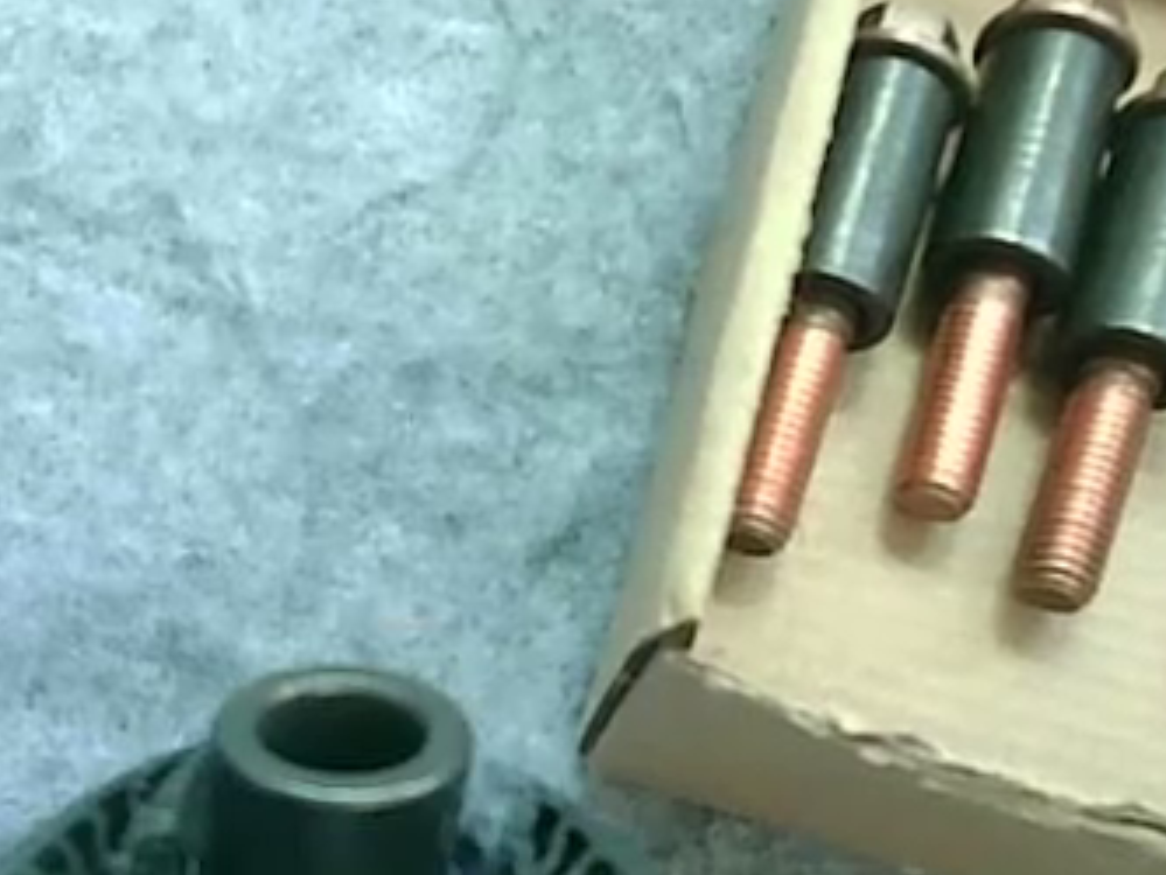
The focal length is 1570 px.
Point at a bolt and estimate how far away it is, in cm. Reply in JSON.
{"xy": [1059, 57], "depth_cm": 19.9}
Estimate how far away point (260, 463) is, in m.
0.19
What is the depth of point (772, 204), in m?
0.15
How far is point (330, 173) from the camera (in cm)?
20.9
